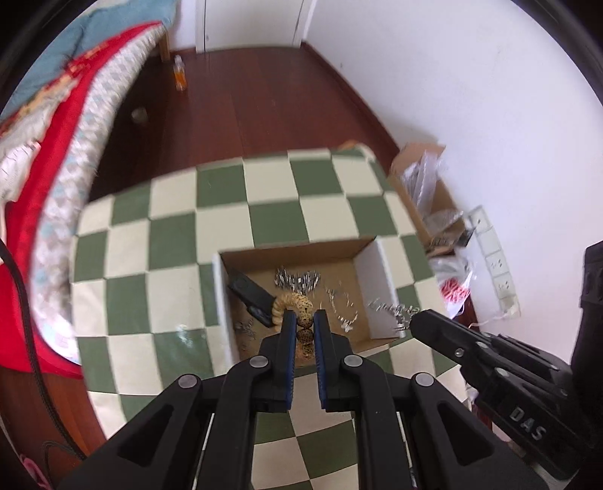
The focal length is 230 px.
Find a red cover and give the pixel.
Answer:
(38,188)

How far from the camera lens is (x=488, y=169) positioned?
0.581 metres

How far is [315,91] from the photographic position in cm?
118.4

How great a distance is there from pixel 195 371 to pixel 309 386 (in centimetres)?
13.9

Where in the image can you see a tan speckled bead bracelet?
(290, 302)

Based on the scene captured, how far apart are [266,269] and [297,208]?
10.4 cm

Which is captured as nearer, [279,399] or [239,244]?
[279,399]

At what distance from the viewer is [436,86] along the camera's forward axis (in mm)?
638

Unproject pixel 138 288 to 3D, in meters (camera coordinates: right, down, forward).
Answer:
(-0.214, 0.043, 0.243)

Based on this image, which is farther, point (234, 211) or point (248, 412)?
point (234, 211)

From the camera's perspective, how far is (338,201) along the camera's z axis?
13.68 inches

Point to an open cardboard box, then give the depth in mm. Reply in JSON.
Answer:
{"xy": [377, 287], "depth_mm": 261}

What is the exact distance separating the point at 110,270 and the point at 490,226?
104.4 cm

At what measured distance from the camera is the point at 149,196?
0.943ft

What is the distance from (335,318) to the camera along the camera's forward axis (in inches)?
11.16

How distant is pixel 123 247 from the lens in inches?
10.01

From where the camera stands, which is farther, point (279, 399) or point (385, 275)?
point (385, 275)

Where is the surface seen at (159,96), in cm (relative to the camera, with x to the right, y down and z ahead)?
(-87.5, -97.1, 95.1)

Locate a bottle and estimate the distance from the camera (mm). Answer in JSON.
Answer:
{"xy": [180, 75], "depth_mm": 905}

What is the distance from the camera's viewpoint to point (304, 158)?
1.200 ft

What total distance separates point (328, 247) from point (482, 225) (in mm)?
776
